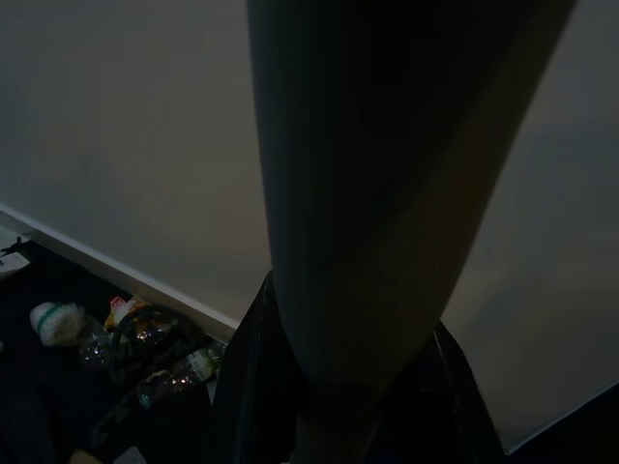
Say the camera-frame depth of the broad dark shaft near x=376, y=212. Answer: That's 5.3 cm.
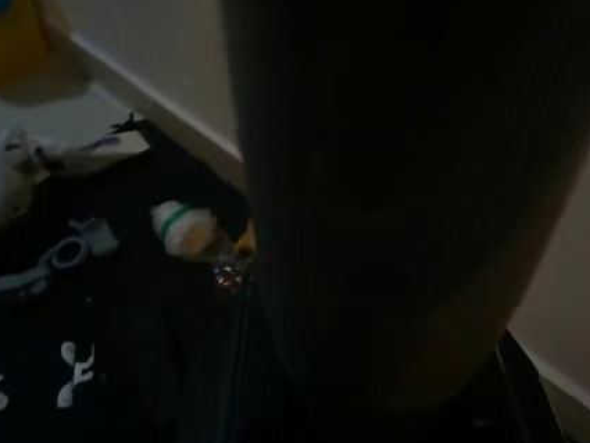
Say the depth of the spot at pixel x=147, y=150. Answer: That's 92.1 cm.
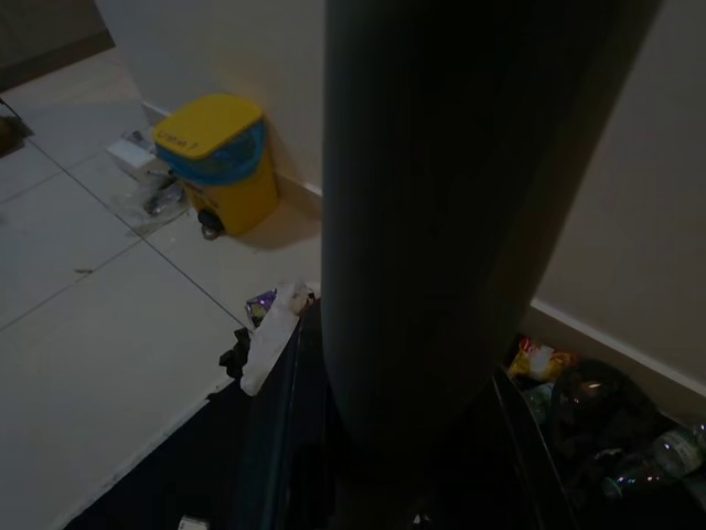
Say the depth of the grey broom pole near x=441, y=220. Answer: That's 4.8 cm.
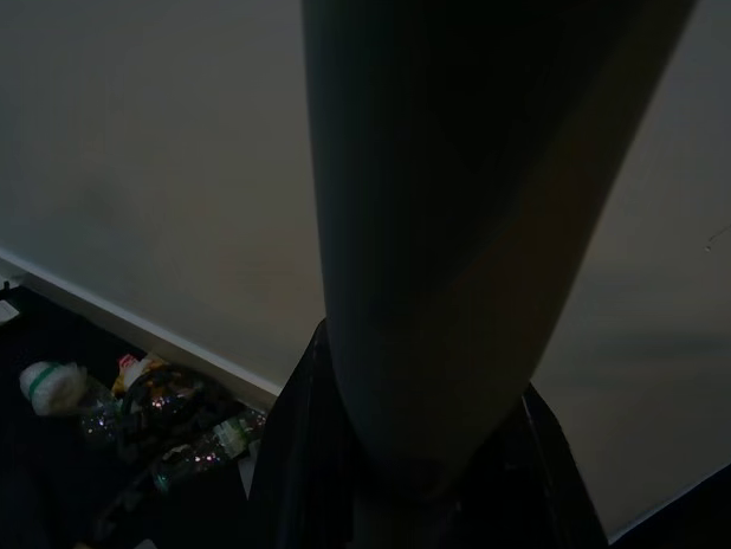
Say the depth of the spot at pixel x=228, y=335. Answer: That's 62.6 cm.
